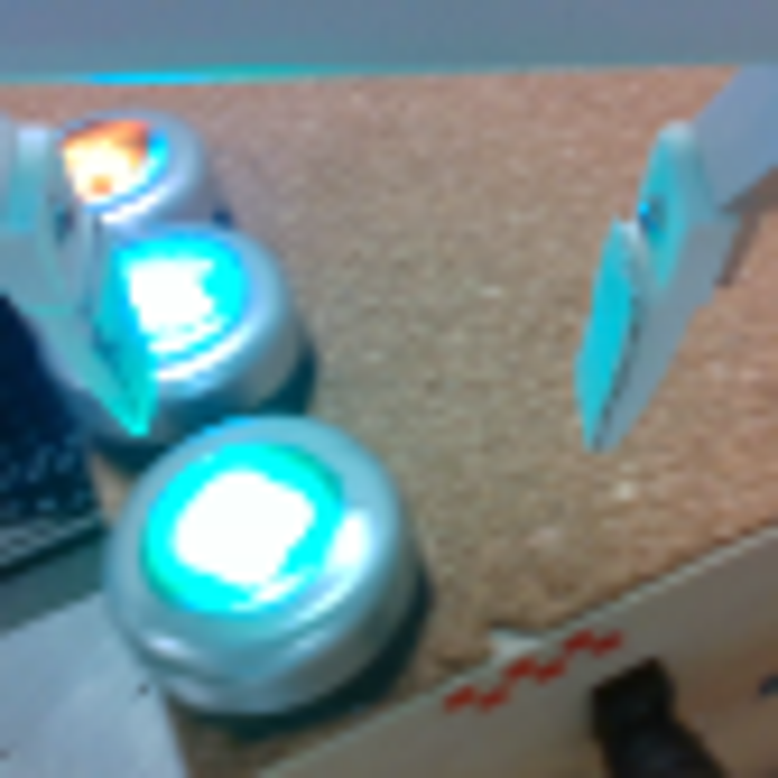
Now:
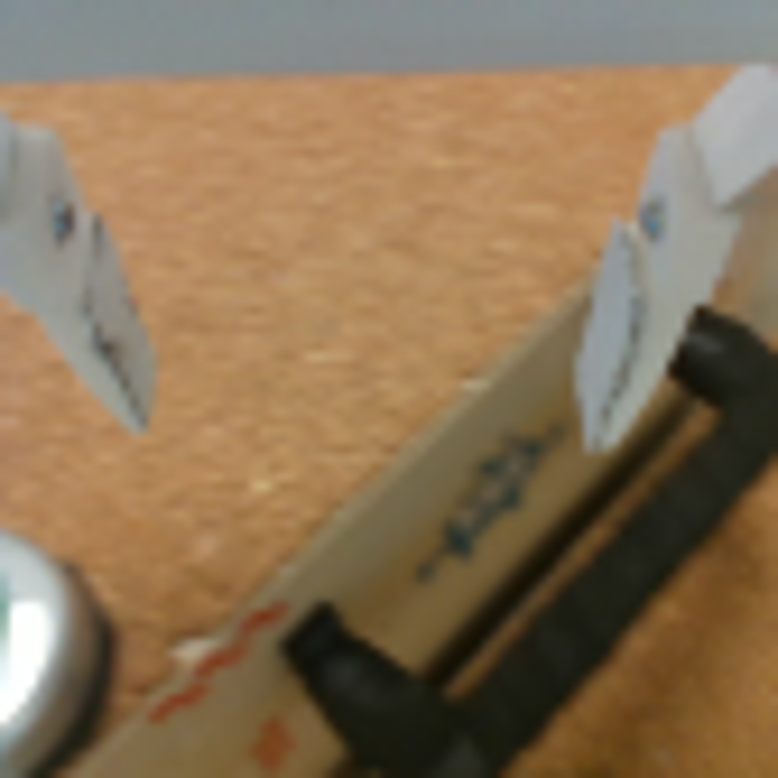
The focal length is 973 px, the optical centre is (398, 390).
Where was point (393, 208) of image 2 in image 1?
out of view
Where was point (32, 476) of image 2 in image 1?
[388, 414]
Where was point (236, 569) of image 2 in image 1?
[578, 571]
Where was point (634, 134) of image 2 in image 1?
out of view
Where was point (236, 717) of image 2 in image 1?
[515, 755]
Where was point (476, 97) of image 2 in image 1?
out of view
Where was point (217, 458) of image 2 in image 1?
[585, 449]
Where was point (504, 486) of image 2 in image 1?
out of view
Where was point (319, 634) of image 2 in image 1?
[638, 694]
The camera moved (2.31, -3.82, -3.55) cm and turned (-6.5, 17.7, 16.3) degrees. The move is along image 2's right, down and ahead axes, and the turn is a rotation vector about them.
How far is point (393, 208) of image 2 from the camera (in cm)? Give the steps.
Same point in image 1: out of view, so can't triangulate
Estimated depth ≈ 34.7 cm
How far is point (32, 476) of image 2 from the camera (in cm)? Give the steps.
Same point in image 1: (388, 414)
Lens distortion: small
With the camera's turn undone = (388, 414) rotated by (6.5, -17.7, -16.3) degrees = (71, 349)
Disparity in y = 349 - 476 = -127 px
Pixels from centre = 349 - 390 = -41 px
Depth = (focal length * move down - pixels from centre * move ahead) / disparity = (973 * (-3.82) - (-41) * (-3.55)) / (-127) = (-3716.86 - 145.55) / (-127) = -3862.41 / (-127) = 30.4 cm
